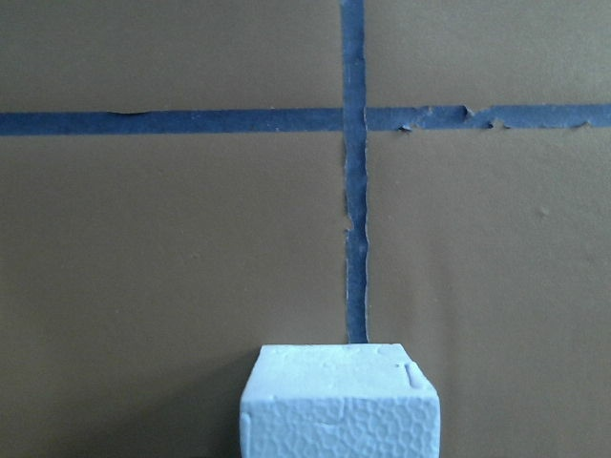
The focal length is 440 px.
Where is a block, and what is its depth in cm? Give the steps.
Position in the image: (355, 401)
Opposite edges: (241, 400), (438, 400)
Apparent span = 438 - 241 = 197 px
True span ≈ 5.8 cm
Distance from the camera = focal length × true span / apparent span = 440 × 5.8 / 197 = 13.0 cm
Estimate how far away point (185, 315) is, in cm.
19.0
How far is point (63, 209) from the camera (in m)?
0.188
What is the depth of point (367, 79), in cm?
18.8
